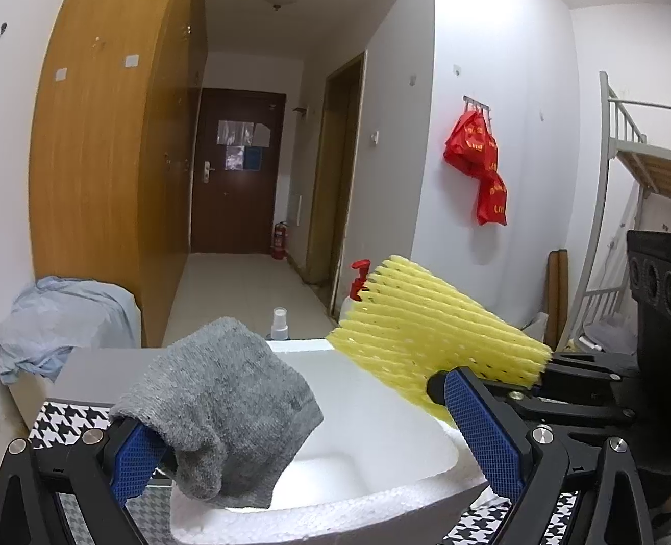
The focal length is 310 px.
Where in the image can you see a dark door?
[235,173]

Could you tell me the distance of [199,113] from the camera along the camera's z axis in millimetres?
3131

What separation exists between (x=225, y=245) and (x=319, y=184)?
5.272 ft

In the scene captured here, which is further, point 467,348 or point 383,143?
point 383,143

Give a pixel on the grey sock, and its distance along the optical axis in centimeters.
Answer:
[223,408], 9.9 centimeters

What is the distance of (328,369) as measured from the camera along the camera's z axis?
0.267m

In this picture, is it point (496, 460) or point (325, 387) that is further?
point (325, 387)

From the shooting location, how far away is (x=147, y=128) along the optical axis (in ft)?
3.564

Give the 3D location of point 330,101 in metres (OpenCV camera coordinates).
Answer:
(-0.023, -1.553, 2.563)

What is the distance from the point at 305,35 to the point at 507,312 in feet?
10.437

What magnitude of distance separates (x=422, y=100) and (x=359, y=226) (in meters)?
0.930

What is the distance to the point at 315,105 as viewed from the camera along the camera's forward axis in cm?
291.2

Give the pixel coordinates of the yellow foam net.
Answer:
[437,337]

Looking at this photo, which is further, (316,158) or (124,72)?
(316,158)

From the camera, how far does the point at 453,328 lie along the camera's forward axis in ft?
0.512

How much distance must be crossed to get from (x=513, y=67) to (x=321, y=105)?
182.6 cm

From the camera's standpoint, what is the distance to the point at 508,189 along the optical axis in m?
1.645

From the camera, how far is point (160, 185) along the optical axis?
1573mm

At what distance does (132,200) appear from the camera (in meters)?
1.090

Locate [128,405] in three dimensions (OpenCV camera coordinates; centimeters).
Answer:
(-6.2, 4.0, 7.3)

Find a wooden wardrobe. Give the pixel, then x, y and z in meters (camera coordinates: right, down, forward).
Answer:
(110, 168), at (-0.925, -0.441, 1.010)

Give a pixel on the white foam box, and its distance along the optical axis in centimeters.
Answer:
(366, 500), 12.2 centimeters
